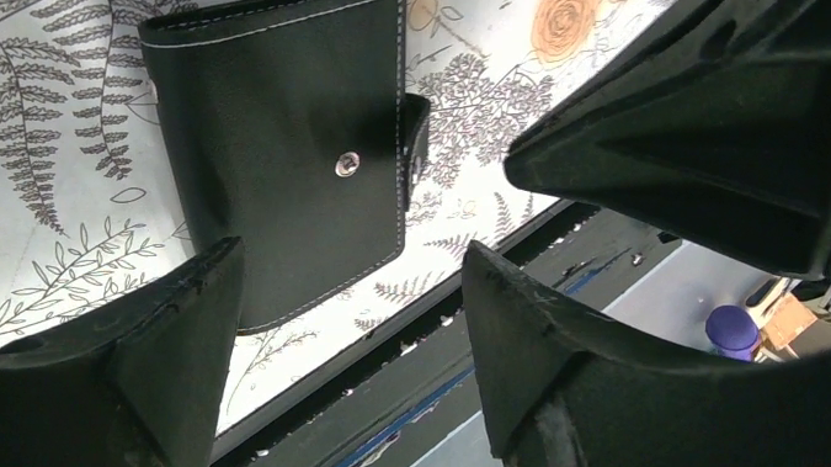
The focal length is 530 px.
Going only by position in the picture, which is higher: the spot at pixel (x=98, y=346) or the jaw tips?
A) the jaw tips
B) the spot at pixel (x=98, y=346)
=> A
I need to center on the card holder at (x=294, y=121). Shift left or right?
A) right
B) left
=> B
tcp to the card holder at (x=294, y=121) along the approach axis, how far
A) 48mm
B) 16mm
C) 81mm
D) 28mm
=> D
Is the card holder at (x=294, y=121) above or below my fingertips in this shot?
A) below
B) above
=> B
